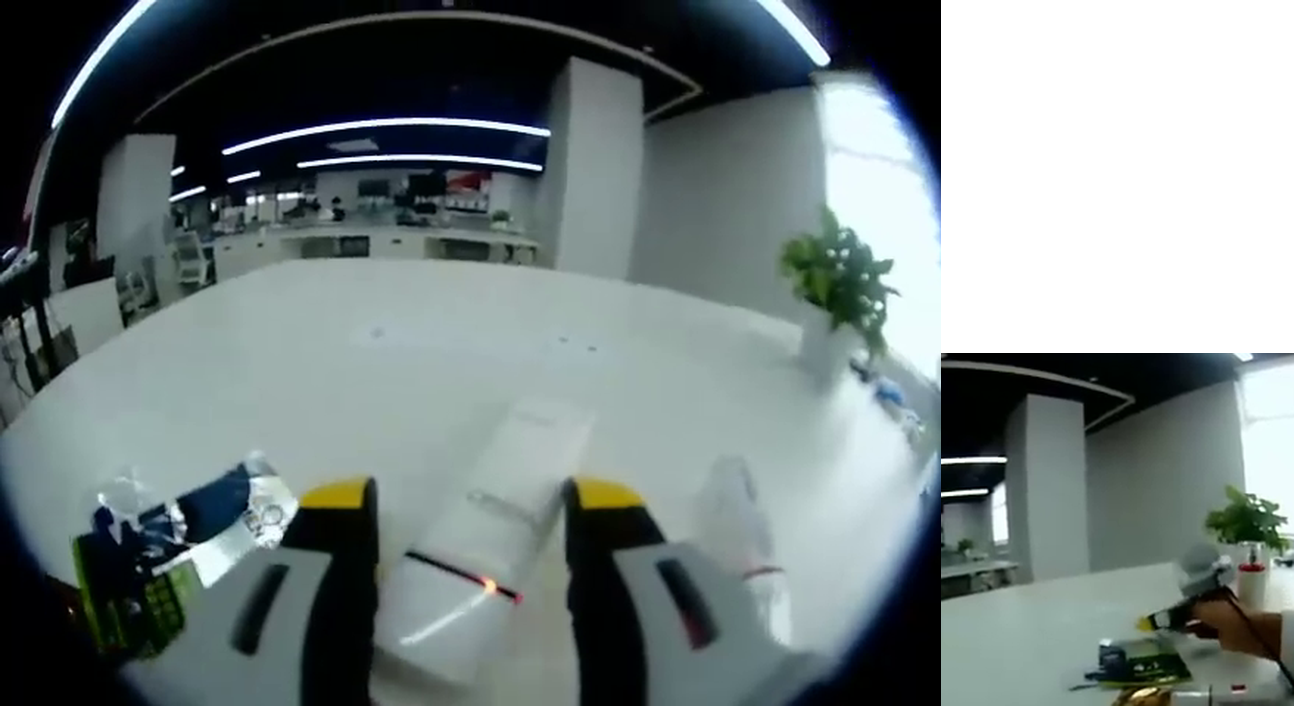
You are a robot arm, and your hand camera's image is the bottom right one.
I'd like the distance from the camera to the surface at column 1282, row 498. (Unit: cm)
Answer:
236.6 centimeters.
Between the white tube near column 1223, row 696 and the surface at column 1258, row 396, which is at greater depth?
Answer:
The surface at column 1258, row 396.
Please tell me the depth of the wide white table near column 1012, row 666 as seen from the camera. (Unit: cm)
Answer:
39.3 centimeters.
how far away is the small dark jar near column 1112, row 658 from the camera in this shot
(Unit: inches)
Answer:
15.8 inches.
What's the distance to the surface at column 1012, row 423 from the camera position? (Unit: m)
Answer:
3.173 meters.
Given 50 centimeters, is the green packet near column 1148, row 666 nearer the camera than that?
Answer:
Yes.
